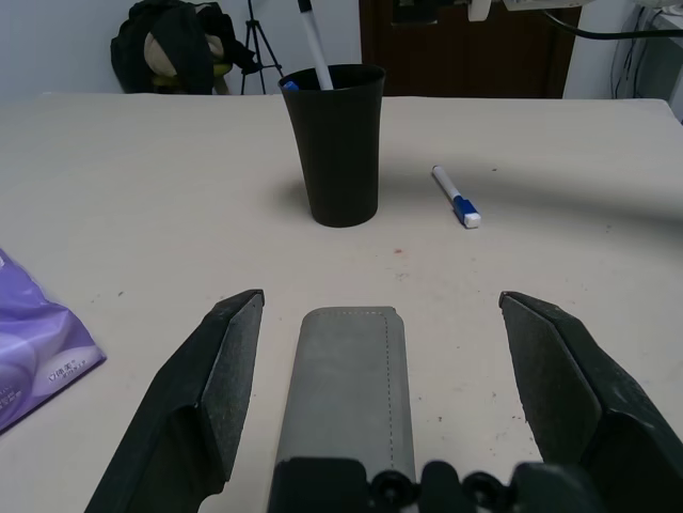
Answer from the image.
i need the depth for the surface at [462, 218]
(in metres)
0.355 m
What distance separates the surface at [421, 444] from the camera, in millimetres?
201 mm
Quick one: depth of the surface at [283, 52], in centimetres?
228.6 cm
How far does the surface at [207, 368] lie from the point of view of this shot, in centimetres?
8.4 cm
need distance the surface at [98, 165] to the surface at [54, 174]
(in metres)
0.053 m
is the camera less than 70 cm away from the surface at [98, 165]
yes
